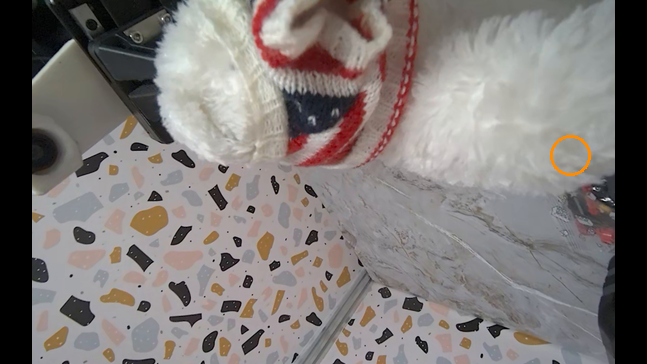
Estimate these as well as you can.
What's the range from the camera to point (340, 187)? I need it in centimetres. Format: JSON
{"answer_cm": 66.4}
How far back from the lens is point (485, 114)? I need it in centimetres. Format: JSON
{"answer_cm": 11.0}
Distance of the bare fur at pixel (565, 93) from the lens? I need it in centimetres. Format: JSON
{"answer_cm": 9.7}
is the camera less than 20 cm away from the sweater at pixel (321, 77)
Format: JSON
{"answer": true}
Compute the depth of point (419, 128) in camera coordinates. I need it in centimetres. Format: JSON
{"answer_cm": 12.5}
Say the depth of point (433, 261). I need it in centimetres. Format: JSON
{"answer_cm": 59.8}
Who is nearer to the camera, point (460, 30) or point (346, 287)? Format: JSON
{"answer": "point (460, 30)"}
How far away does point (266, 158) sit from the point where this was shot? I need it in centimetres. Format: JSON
{"answer_cm": 12.4}
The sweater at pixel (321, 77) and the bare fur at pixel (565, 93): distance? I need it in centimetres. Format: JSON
{"answer_cm": 7.9}
